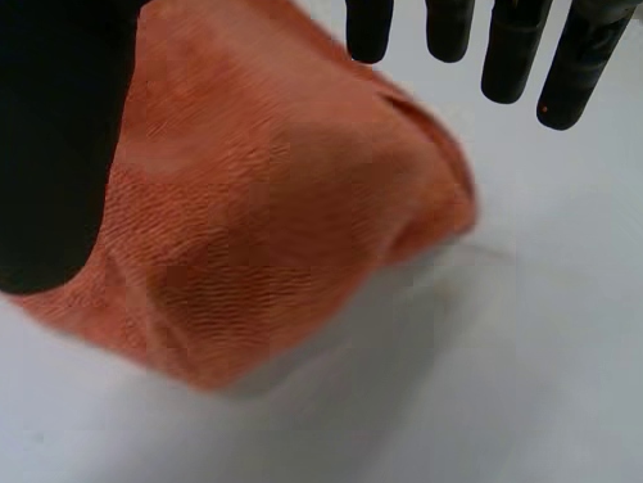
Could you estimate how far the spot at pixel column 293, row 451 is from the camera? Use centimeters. 19.8 cm.
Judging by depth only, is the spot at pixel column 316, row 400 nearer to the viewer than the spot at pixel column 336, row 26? Yep.
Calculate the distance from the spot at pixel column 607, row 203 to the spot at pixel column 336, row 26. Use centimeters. 24.2 cm.
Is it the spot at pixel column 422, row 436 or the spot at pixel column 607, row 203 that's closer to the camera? The spot at pixel column 422, row 436.
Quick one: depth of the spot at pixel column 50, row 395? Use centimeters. 19.3 cm.
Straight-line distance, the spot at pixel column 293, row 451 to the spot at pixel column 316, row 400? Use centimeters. 2.3 cm.
